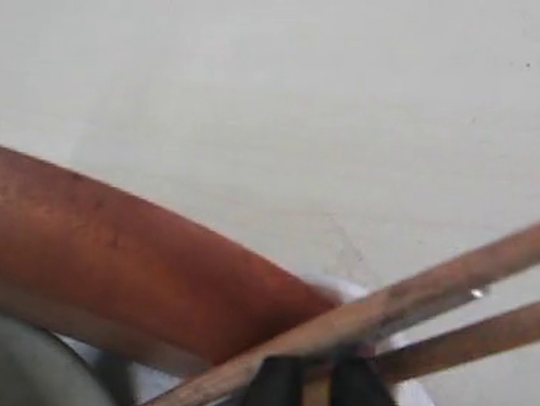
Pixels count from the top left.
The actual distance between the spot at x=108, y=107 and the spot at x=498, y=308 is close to 19.4 centimeters.
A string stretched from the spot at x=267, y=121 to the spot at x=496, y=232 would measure 10.2 centimeters.
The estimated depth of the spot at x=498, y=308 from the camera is 22.4 centimeters.
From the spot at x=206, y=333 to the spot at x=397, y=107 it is 16.1 centimeters.
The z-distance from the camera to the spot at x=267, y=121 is 28.8 centimeters.
